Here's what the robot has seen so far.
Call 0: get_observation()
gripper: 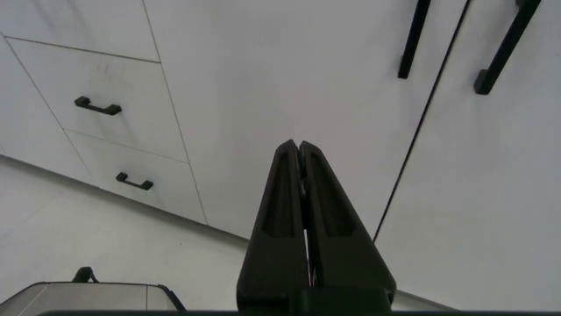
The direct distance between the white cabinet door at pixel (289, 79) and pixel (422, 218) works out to 286 mm.
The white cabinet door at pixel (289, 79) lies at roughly 372 mm from the camera.
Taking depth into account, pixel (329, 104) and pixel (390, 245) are 288 mm apart.
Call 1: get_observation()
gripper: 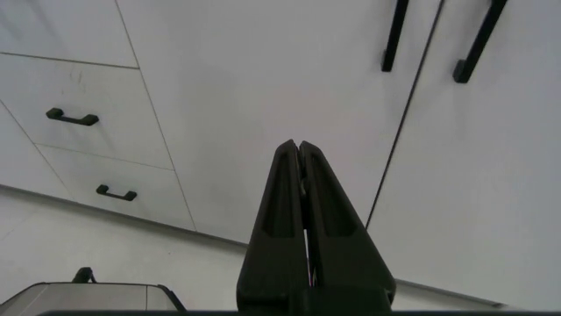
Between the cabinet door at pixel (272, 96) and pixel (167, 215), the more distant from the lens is pixel (167, 215).
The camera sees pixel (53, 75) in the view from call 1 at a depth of 488 mm.
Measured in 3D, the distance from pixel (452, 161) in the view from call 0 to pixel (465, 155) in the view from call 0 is 17 mm.
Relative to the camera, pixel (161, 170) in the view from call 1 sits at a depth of 583 mm.
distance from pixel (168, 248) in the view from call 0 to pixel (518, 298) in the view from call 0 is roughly 770 mm
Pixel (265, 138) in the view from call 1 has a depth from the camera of 444 mm.
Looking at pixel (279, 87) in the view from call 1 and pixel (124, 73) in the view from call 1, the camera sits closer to pixel (279, 87) in the view from call 1.
